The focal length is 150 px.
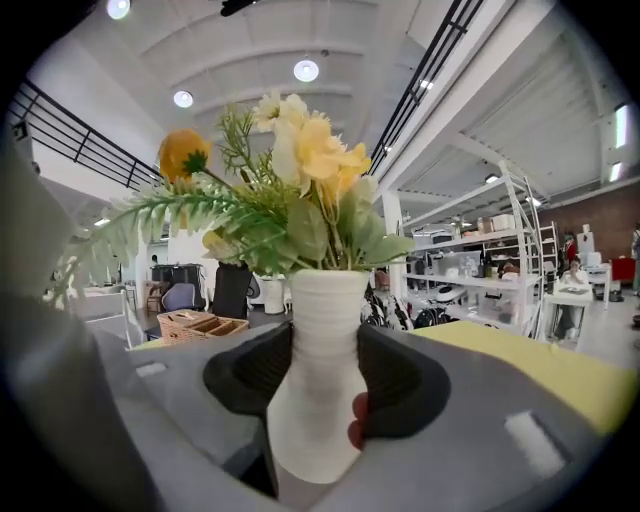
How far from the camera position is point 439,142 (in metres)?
1.322

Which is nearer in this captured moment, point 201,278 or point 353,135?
point 201,278

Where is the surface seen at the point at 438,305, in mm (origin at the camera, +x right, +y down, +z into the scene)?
(1467, 670, 1591)

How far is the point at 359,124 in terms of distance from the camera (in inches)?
146.27

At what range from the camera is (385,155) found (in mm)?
2830

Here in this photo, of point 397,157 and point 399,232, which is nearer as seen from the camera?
point 397,157

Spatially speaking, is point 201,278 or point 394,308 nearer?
point 394,308

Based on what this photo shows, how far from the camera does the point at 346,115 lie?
420.4 cm

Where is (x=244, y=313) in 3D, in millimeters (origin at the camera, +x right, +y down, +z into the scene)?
(-680, 529, 1180)

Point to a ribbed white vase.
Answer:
(321, 380)

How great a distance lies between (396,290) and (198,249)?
443.8 centimetres

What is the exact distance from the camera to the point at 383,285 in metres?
5.665

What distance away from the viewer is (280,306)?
2.991 metres

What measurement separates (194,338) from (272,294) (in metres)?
2.832

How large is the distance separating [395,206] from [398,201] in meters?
0.130

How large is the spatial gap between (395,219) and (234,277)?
8.767ft

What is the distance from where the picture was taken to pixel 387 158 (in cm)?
226.2

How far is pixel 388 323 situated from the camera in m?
1.473
